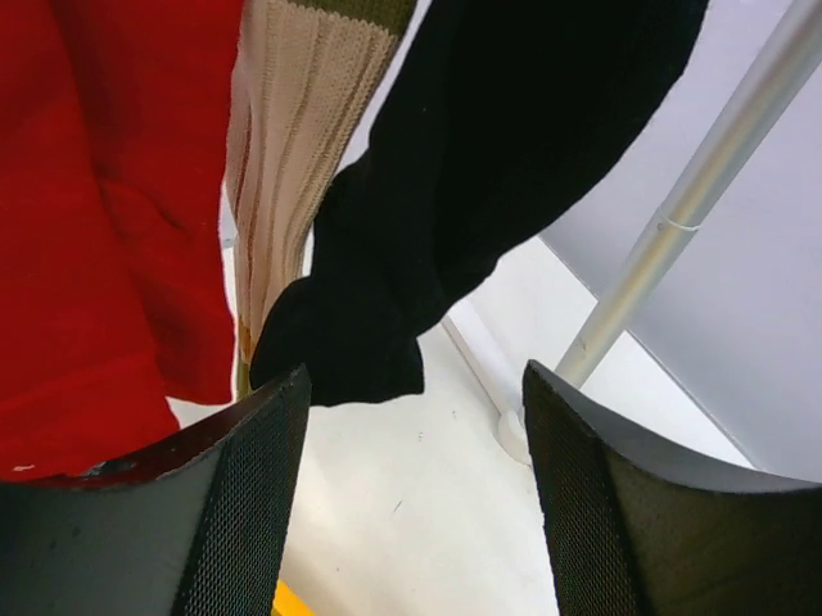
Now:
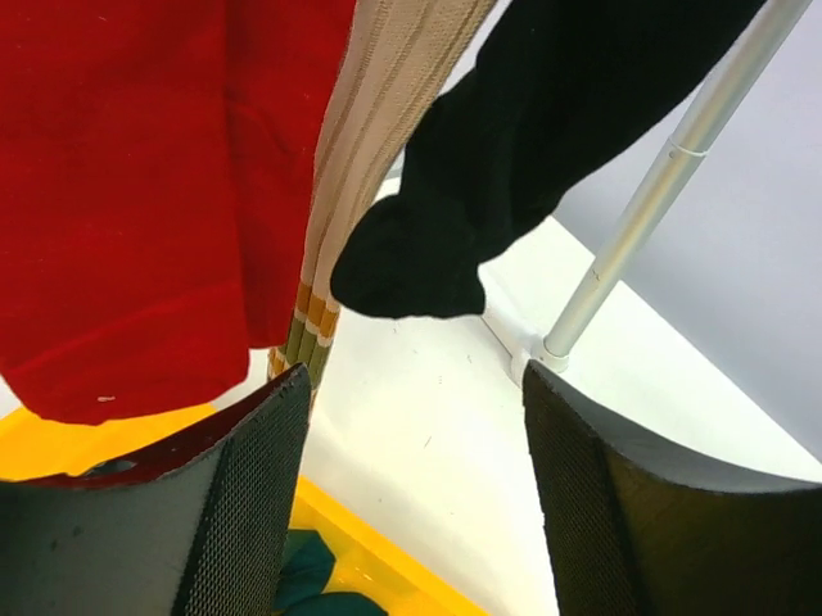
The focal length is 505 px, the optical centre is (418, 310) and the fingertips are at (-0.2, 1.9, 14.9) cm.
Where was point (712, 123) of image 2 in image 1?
[703, 198]
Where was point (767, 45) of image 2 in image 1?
[761, 119]
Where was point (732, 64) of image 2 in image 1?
[725, 138]
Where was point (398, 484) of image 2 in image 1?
[361, 551]
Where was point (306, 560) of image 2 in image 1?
out of view
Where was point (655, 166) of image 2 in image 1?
[647, 232]
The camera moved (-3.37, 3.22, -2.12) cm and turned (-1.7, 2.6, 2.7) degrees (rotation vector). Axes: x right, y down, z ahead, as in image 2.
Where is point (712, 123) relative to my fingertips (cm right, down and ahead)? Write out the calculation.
Match in image 1: (703, 198)
Lens distortion: small
Without the rotation = (703, 198) rotated by (1.7, -2.6, -2.7) degrees = (670, 172)
Parallax in y = 172 - 123 = 49 px
Pixels from centre = 172 - 310 = -138 px
Depth = (focal length · move down - pixels from centre · move ahead) / parallax = (505 · 3.22 - (-138) · (-2.12)) / 49 = (1626.1 - 292.56) / 49 = 1333.54 / 49 = 27.2 cm
Right of the camera ≈ 16.0 cm
Down from the camera ≈ -10.2 cm
Offset = (right, down, depth) - fingertips = (16.0, -10.2, 27.2) - (-0.2, 1.9, 14.9) = (16.2, -12.1, 12.3) cm
Would closing now pinch that exact spot? no
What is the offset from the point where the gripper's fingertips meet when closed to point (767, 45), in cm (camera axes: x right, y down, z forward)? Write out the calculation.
Match in image 1: (761, 119)
Lens distortion: small
Without the rotation = (761, 119) rotated by (1.7, -2.6, -2.7) degrees = (723, 92)
Parallax in y = 92 - 45 = 47 px
Pixels from centre = 92 - 310 = -218 px
Depth = (focal length · move down - pixels from centre · move ahead) / parallax = (505 · 3.22 - (-218) · (-2.12)) / 47 = (1626.1 - 462.16) / 47 = 1163.94 / 47 = 24.8 cm
Right of the camera ≈ 17.4 cm
Down from the camera ≈ -13.2 cm
Offset = (right, down, depth) - fingertips = (17.4, -13.2, 24.8) - (-0.2, 1.9, 14.9) = (17.6, -15.1, 9.9) cm
Would closing now pinch that exact spot? no
